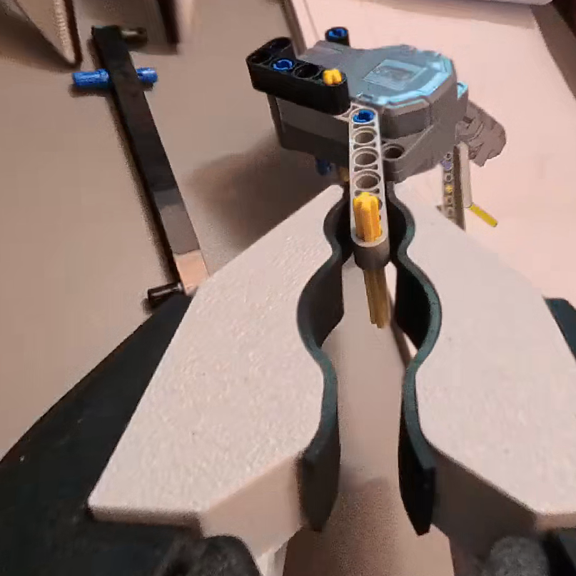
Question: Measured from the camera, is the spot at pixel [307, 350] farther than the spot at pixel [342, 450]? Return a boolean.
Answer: False

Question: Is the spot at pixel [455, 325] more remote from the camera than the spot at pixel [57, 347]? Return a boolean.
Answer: False

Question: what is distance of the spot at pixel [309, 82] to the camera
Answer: 0.137 meters.

